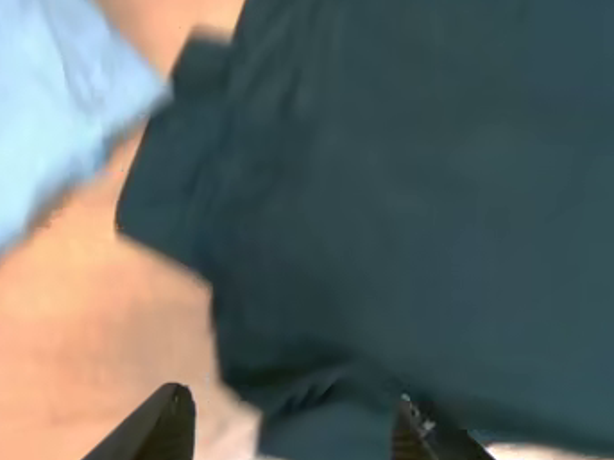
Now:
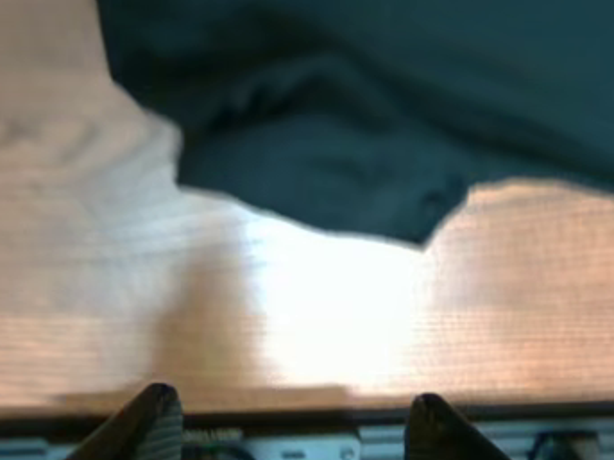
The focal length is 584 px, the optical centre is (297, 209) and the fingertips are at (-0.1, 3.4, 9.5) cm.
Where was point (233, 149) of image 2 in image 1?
[293, 428]
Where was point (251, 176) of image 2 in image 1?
[305, 447]
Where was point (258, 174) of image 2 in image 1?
[312, 445]
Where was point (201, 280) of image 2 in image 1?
out of view
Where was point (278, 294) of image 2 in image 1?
out of view
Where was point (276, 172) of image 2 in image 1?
[324, 444]
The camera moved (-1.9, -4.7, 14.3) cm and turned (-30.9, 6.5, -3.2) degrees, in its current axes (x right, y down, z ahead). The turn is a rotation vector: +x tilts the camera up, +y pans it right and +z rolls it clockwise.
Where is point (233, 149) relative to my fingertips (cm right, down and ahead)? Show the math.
Match in image 1: (293, 428)
Lens distortion: too large to triangulate
Depth by eye ≈ 29.3 cm
Right of the camera = (x - centre x) · depth / focal length = (233 - 297) · 29.3 / 584 = -3.2 cm
Down from the camera = (y - centre y) · depth / focal length = (149 - 209) · 29.3 / 584 = -3.0 cm
Offset = (right, down, depth) - fingertips = (-3.2, -3.0, 29.3) - (-0.1, 3.4, 9.5) = (-3.1, -6.4, 19.8) cm
Would the fingertips close on that exact spot? no
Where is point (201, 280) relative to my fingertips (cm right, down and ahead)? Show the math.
Match in image 1: out of view, so can't triangulate
Depth by eye ≈ 34.0 cm
Right of the camera = (x - centre x) · depth / focal length = (201 - 297) · 34.0 / 584 = -5.6 cm
Down from the camera = (y - centre y) · depth / focal length = (280 - 209) · 34.0 / 584 = 4.1 cm
Offset = (right, down, depth) - fingertips = (-5.6, 4.1, 34.0) - (-0.1, 3.4, 9.5) = (-5.5, 0.7, 24.5) cm
Would the fingertips close on that exact spot? no
